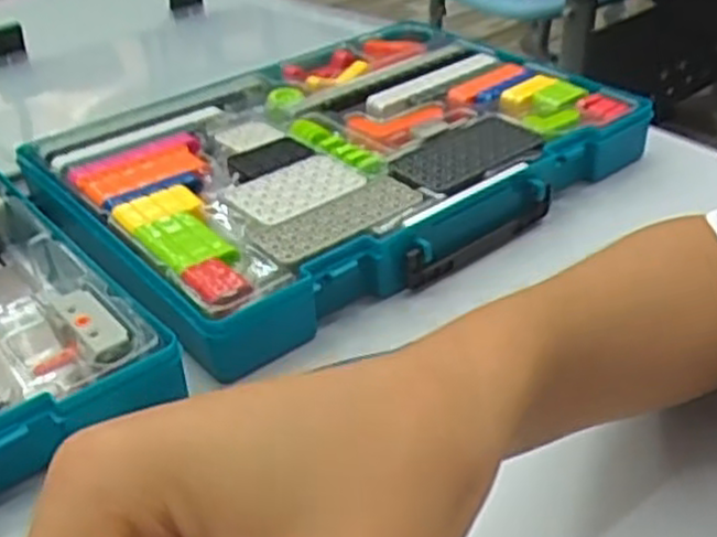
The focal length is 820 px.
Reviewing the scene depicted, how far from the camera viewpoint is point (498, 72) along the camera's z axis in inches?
24.52

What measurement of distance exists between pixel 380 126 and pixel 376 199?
0.095 meters

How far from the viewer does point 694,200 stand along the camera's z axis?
1.894 ft

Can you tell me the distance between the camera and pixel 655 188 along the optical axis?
22.73 inches

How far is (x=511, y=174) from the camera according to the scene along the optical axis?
19.78 inches

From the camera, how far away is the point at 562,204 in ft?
1.758

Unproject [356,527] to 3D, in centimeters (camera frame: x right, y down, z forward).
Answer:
(0.0, 4.9, 15.5)

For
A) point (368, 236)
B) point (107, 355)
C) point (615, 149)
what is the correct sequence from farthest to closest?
point (615, 149)
point (368, 236)
point (107, 355)

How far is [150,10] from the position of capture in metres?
0.841

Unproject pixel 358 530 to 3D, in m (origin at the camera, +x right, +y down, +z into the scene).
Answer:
(0.000, 0.049, 0.155)

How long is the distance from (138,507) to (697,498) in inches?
10.99

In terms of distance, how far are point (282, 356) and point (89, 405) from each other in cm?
10.4

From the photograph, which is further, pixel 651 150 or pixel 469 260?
pixel 651 150

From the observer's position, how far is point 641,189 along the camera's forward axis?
1.880 feet

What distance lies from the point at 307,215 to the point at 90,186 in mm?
142

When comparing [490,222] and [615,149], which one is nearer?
[490,222]

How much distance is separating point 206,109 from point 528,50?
2068mm

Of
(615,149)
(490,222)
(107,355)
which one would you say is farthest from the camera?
(615,149)

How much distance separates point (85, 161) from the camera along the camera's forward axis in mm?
538

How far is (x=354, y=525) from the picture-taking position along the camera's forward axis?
0.155m

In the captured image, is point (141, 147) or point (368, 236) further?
point (141, 147)

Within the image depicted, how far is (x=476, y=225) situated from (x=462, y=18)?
6.476 ft

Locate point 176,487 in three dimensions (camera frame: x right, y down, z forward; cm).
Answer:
(-3.3, 3.9, 14.9)
